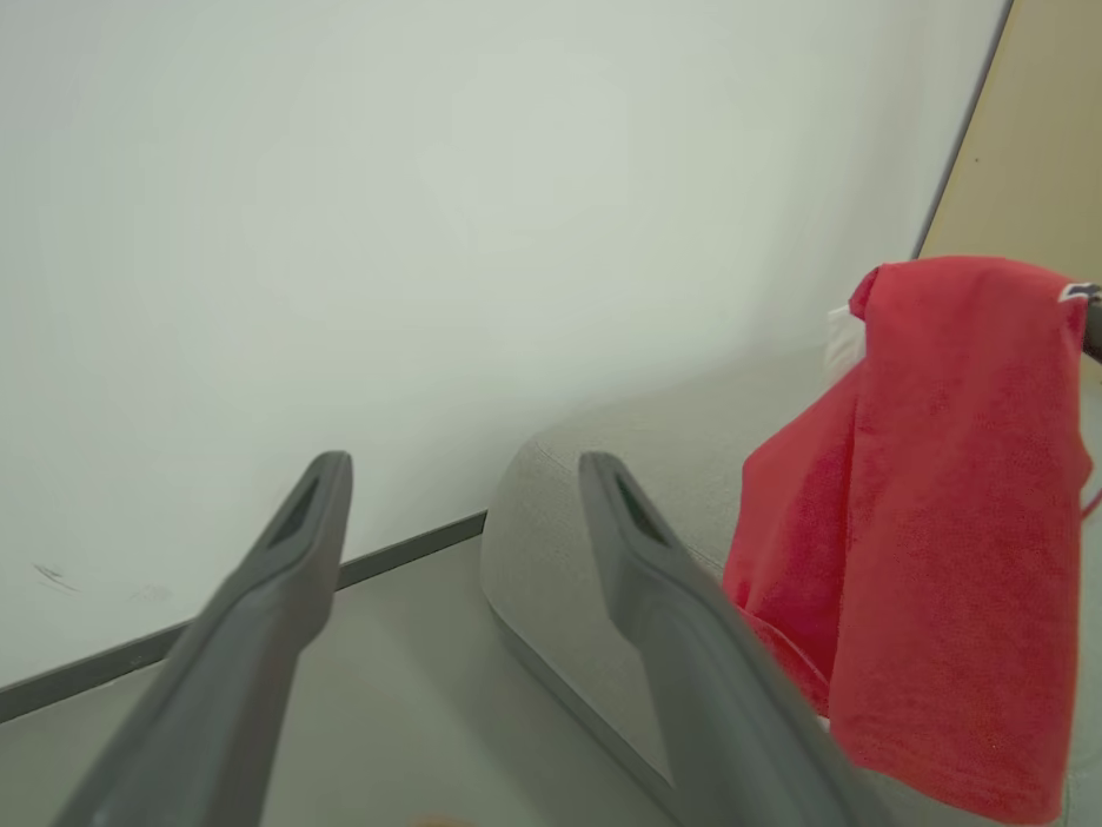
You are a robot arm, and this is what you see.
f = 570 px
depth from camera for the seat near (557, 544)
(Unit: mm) Measured from the camera, the seat near (557, 544) is 621 mm away.
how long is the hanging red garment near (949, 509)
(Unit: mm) The actual length of the hanging red garment near (949, 509) is close to 246 mm.
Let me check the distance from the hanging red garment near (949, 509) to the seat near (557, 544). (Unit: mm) In the real scene, the hanging red garment near (949, 509) and the seat near (557, 544) are separated by 404 mm, point to point.
